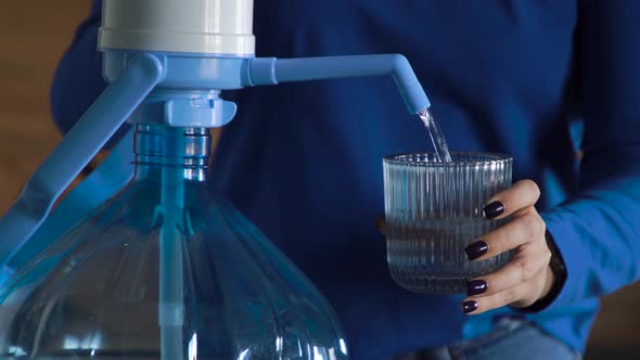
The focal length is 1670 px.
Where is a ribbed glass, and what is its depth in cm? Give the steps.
Pixel: (439, 217)
Endpoints: (420, 292), (458, 153)
Apparent span = sqrt((458 - 420)**2 + (292 - 153)**2) = 144 px
Actual span ~ 9.4 cm
Depth = focal length * actual span / apparent span = 1670 * 9.4 / 144 = 109.0 cm
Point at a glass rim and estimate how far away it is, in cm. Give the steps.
Pixel: (453, 154)
Endpoints: (383, 159), (512, 158)
Apparent span = sqrt((512 - 383)**2 + (159 - 158)**2) = 129 px
Actual span ~ 8.6 cm
Depth = focal length * actual span / apparent span = 1670 * 8.6 / 129 = 111.3 cm
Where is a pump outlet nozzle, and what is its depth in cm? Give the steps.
Pixel: (342, 72)
Endpoints: (251, 63), (420, 85)
Apparent span = sqrt((420 - 251)**2 + (85 - 63)**2) = 170 px
Actual span ~ 10.2 cm
Depth = focal length * actual span / apparent span = 1670 * 10.2 / 170 = 100.2 cm
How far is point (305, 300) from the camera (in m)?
1.094
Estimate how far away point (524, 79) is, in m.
1.309
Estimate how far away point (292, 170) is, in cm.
133.8
